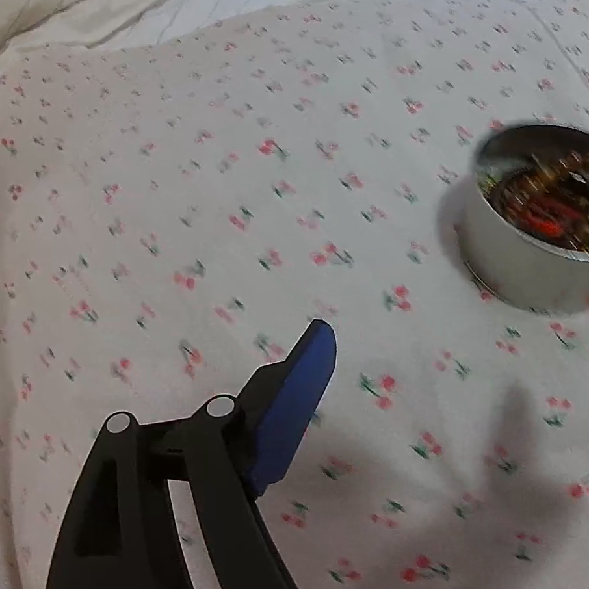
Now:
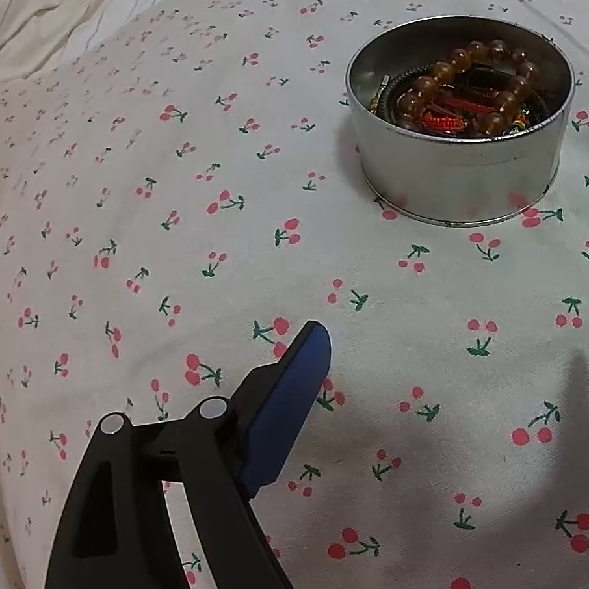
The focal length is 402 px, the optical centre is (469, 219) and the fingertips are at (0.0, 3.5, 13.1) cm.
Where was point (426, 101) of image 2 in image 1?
[528, 201]
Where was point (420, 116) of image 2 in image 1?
[523, 214]
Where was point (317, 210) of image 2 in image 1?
[424, 283]
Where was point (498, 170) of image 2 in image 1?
out of view
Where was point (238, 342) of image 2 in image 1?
[346, 392]
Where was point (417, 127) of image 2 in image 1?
[521, 226]
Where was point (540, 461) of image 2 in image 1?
[587, 510]
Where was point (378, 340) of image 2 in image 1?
[477, 406]
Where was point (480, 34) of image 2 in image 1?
[577, 144]
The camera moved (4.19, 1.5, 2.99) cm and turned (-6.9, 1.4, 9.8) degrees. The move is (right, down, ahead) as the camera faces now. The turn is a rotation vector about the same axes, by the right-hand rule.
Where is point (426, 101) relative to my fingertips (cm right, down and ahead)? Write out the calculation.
Same point in image 1: (528, 201)
Lens distortion: small
With the camera's turn undone = (528, 201) rotated by (6.9, -1.4, -9.8) degrees = (511, 143)
Disparity in x = 511 - 426 = 85 px
Pixels from centre = 511 - 469 = 42 px
Depth = (focal length · move right - pixels from centre · move ahead) / disparity = (402 · 4.19 - 42 · 2.99) / 85 = (1684.38 - 125.58) / 85 = 1558.8 / 85 = 18.3 cm
Right of the camera ≈ -2.0 cm
Down from the camera ≈ -5.5 cm
From the fingertips = (right, down, depth) - fingertips = (-2.0, -5.5, 18.3) - (0.0, 3.5, 13.1) = (-2.0, -9.0, 5.2) cm
Is that point where the fingertips would close? no
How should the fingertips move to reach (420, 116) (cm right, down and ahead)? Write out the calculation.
Same point in image 1: (523, 214)
Lens distortion: small
With the camera's turn undone = (523, 214) rotated by (6.9, -1.4, -9.8) degrees = (508, 157)
Disparity in x = 508 - 420 = 88 px
Pixels from centre = 508 - 469 = 39 px
Depth = (focal length · move right - pixels from centre · move ahead) / disparity = (402 · 4.19 - 39 · 2.99) / 88 = (1684.38 - 116.61) / 88 = 1567.77 / 88 = 17.8 cm
Right of the camera ≈ -2.2 cm
Down from the camera ≈ -4.7 cm
From the fingertips = (right, down, depth) - fingertips = (-2.2, -4.7, 17.8) - (0.0, 3.5, 13.1) = (-2.2, -8.2, 4.7) cm
Is that point where the fingertips would close? no
